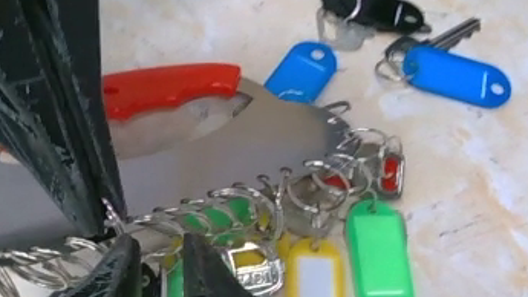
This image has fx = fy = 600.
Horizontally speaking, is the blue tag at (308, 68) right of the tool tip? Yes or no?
yes
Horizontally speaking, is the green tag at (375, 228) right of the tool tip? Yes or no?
yes
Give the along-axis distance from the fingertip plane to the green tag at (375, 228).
5.0 centimeters.
